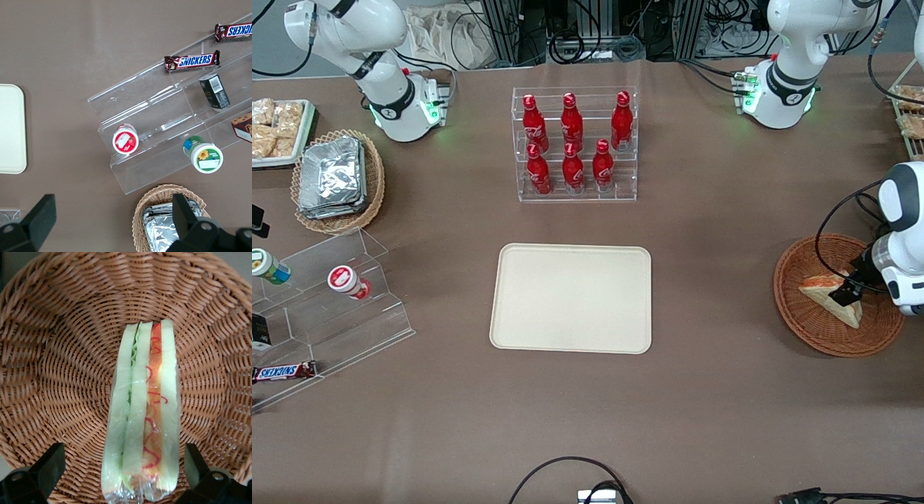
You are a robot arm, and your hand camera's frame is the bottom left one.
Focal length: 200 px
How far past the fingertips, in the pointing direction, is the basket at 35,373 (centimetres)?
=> 7.9 cm
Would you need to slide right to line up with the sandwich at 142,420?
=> yep
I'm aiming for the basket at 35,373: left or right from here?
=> left
